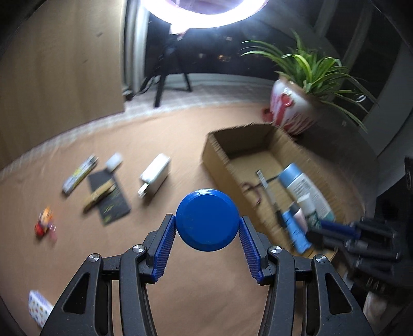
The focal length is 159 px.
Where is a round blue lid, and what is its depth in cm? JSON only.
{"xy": [207, 221], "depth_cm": 11.3}
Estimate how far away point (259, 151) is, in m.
0.327
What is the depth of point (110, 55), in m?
0.218
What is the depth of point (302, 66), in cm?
22.2
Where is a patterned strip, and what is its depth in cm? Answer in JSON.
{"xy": [80, 174], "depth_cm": 20.5}
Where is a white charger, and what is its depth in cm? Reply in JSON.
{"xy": [154, 178], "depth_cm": 20.8}
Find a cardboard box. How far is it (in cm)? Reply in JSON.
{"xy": [216, 157], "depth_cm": 22.5}
